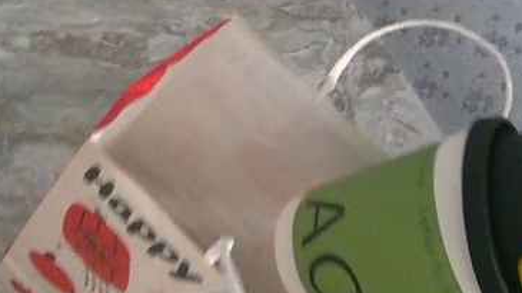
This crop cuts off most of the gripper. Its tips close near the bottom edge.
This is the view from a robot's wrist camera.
[request] Can you tell how far the takeout coffee at (x=402, y=240) is from the camera? Use centimeters. Leave out the unit.
[reply] 22.5
[request] If the gripper were to line up with the takeout coffee at (x=402, y=240), would it shift left or right?
[reply] right
